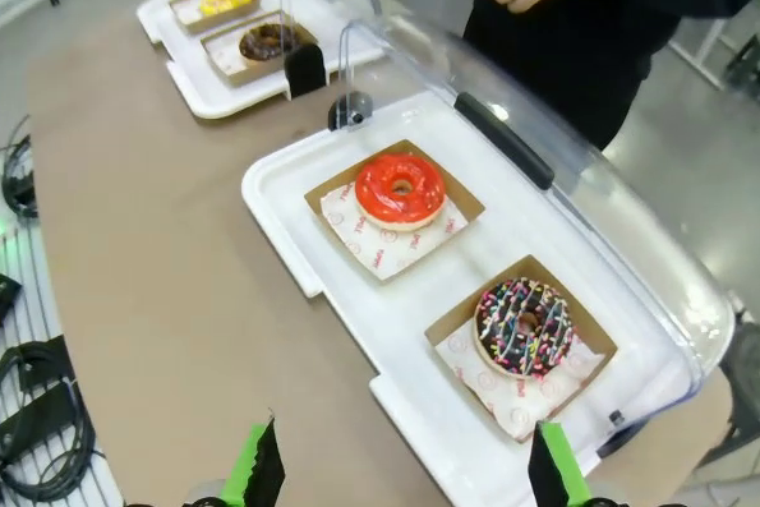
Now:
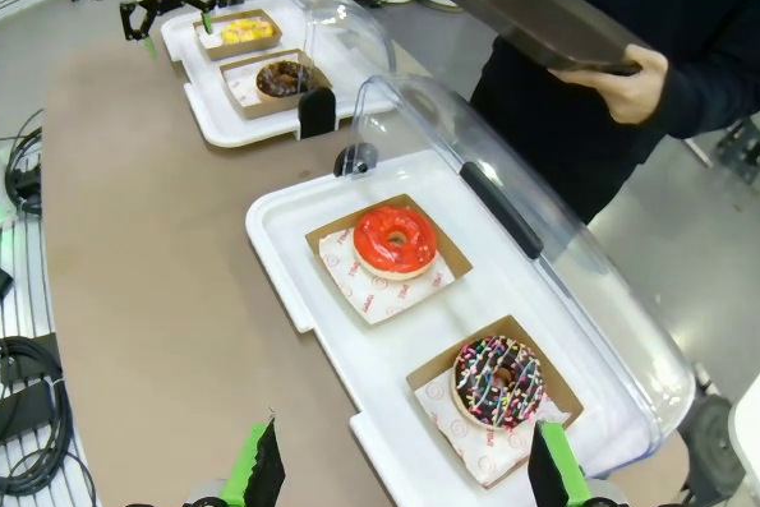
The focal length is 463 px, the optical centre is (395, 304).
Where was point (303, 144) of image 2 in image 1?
[295, 104]
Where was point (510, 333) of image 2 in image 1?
[532, 274]
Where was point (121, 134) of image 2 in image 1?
[109, 123]
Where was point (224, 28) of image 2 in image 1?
[201, 2]
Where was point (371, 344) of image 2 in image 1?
[385, 300]
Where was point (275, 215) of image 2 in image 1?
[272, 179]
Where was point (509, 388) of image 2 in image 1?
[535, 334]
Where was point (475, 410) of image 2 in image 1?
[502, 360]
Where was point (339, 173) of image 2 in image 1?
[333, 126]
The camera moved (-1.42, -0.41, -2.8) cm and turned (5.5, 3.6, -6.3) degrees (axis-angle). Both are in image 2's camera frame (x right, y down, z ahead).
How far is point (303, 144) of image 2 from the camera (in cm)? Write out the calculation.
Same point in image 1: (295, 104)
Lens distortion: too large to triangulate
Depth ≈ 61.0 cm
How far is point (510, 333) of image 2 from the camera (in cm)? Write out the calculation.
Same point in image 1: (532, 274)
Lens distortion: small
With the camera's turn undone = (532, 274) rotated by (-5.5, -3.6, 6.3) degrees = (501, 332)
Shift in x = 501 − 510 = -9 px, too small to triangulate
Depth ≈ 46.9 cm
